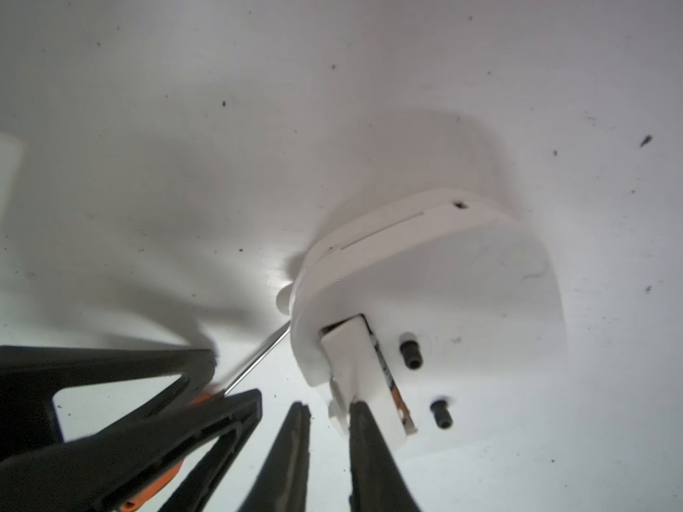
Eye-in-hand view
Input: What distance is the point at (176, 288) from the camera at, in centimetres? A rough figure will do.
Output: 13 cm
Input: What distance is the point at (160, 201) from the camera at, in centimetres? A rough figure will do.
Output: 11 cm
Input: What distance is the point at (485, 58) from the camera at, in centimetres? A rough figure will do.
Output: 10 cm
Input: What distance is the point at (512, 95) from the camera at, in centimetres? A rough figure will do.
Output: 11 cm
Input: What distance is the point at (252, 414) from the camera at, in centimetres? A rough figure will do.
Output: 11 cm
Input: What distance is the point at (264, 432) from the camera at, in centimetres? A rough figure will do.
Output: 17 cm
